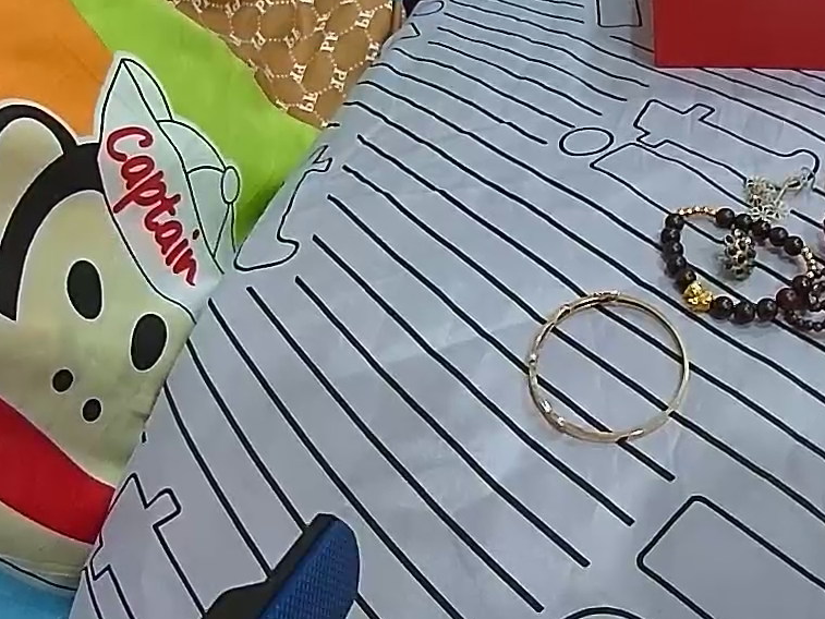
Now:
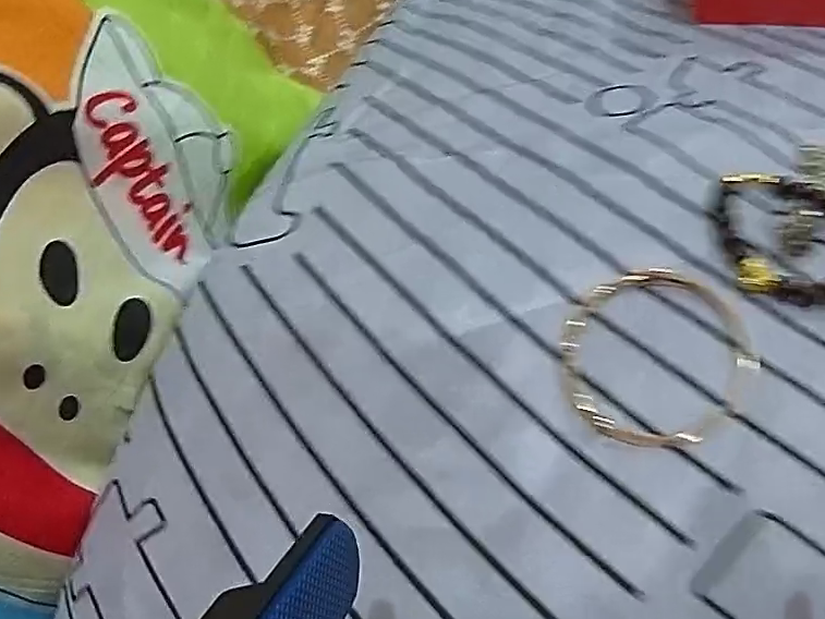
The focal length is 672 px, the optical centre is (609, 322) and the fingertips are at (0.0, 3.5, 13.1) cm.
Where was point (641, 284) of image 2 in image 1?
[598, 304]
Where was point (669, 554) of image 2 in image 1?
[615, 531]
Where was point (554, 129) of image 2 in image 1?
[526, 167]
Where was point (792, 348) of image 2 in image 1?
[728, 359]
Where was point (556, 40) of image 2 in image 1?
[530, 84]
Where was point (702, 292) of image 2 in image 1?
[650, 312]
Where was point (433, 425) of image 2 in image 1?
[416, 425]
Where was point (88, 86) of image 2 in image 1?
[109, 122]
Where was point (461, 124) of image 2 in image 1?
[443, 163]
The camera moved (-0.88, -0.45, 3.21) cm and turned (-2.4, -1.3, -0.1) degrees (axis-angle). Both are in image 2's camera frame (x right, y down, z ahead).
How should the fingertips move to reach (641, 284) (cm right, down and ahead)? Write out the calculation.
In image 1: (598, 304)
Lens distortion: small
With the camera's turn undone = (598, 304) rotated by (2.4, 1.3, 0.1) degrees = (613, 276)
Shift in x = 613 - 641 = -28 px
Pixels from centre = 613 - 609 = 4 px
Depth = (focal length * move right - pixels from centre * move ahead) / shift = (672 * (-0.88) - 4 * 3.21) / (-28) = (-591.36 - 12.84) / (-28) = -604.2 / (-28) = 21.6 cm
Right of the camera = (x - centre x) * depth / focal length = (641 - 609) * 21.6 / 672 = 1.0 cm
Down from the camera = (y - centre y) * depth / focal length = (284 - 322) * 21.6 / 672 = -1.2 cm
Offset = (right, down, depth) - fingertips = (1.0, -1.2, 21.6) - (0.0, 3.5, 13.1) = (1.0, -4.7, 8.5) cm
Would the fingertips close on that exact spot? no
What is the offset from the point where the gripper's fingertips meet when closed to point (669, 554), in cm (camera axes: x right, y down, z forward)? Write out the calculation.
In image 1: (615, 531)
Lens distortion: small
With the camera's turn undone = (615, 531) rotated by (2.4, 1.3, 0.1) degrees = (630, 501)
Shift in y = 501 - 554 = -53 px
Pixels from centre = 501 - 322 = 179 px
Depth = (focal length * move down - pixels from centre * move ahead) / shift = (672 * (-0.45) - 179 * 3.21) / (-53) = (-302.4 - 574.59) / (-53) = -876.99 / (-53) = 16.5 cm
Right of the camera: about 1.6 cm
Down from the camera: about 6.0 cm
Offset = (right, down, depth) - fingertips = (1.6, 6.0, 16.5) - (0.0, 3.5, 13.1) = (1.6, 2.5, 3.4) cm
Would the fingertips close on that exact spot? no
